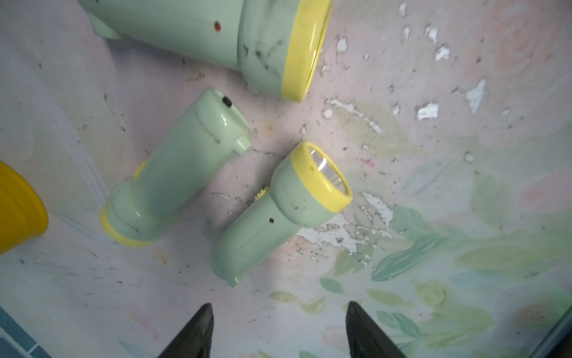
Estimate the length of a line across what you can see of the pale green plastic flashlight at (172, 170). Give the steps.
True size ≈ 3.6 cm
Edges: (154, 152), (195, 193)
Size in pixels = √((195 - 154)² + (193 - 152)²) = 58 px
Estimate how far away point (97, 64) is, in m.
0.14
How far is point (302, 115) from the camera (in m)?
0.13
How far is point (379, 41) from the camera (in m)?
0.11
